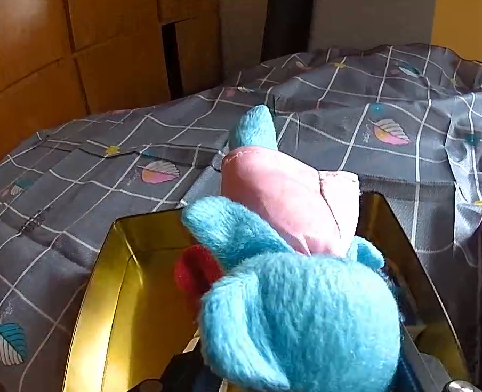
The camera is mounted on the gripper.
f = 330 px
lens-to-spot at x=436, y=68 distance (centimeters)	73
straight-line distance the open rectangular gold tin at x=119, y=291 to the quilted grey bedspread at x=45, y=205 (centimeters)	27
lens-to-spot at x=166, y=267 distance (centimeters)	33
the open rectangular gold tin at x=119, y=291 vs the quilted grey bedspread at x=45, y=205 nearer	open rectangular gold tin
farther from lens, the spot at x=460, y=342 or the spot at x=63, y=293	spot at x=63, y=293
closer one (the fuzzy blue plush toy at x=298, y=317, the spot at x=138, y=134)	fuzzy blue plush toy at x=298, y=317
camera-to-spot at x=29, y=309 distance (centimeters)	31
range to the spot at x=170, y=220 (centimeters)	33
